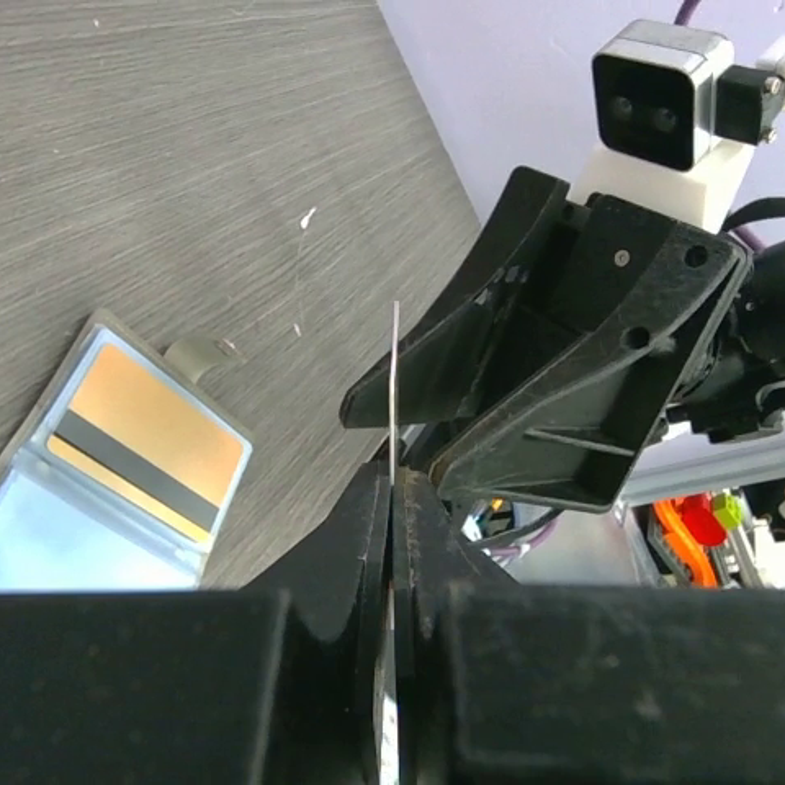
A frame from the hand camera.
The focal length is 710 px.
Input: How far is the gold credit card near (x=138, y=437) from me, looking through this camera? Measure in centimeters. Reply in plain English.
Output: 30.3 cm or so.
Input: What's the end-to-end length of the gold credit card near (x=138, y=437)? Measure in centimeters. Reply in plain English.
Output: close to 8.5 cm
